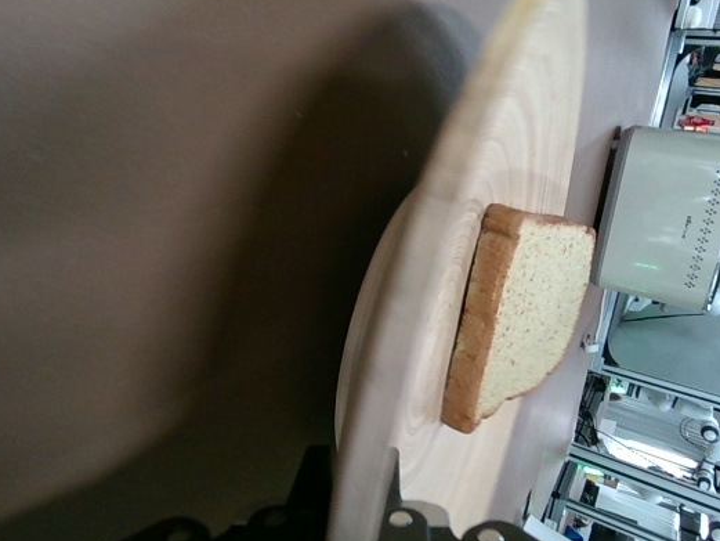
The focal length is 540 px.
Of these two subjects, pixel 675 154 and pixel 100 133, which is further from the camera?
pixel 675 154

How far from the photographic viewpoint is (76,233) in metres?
0.10

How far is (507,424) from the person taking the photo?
1.487 ft

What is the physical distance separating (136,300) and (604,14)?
0.55m

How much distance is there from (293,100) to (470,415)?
0.14m

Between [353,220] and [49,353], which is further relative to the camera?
[353,220]

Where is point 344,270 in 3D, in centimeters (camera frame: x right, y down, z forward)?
(-0.5, 0.0, 19.4)

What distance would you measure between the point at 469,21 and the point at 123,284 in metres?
0.19

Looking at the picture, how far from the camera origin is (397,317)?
0.405ft

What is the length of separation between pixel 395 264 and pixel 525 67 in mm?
106

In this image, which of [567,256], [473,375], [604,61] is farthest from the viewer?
[604,61]

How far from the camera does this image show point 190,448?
0.475 feet

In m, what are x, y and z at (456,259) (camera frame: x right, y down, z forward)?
(0.036, -0.004, 0.198)

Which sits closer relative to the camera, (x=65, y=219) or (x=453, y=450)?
(x=65, y=219)

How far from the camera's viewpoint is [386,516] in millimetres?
118

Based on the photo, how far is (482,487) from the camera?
0.39 m

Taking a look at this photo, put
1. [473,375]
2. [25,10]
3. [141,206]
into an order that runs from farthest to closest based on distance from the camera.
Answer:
[473,375] → [141,206] → [25,10]

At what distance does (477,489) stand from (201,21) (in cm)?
34.7

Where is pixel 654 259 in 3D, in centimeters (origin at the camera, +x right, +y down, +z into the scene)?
(42.8, -1.6, 75.4)

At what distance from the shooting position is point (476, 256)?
0.675 ft

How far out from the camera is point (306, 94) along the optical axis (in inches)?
6.00

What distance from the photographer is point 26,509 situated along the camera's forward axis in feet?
0.36

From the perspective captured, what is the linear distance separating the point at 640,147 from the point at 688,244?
153 millimetres
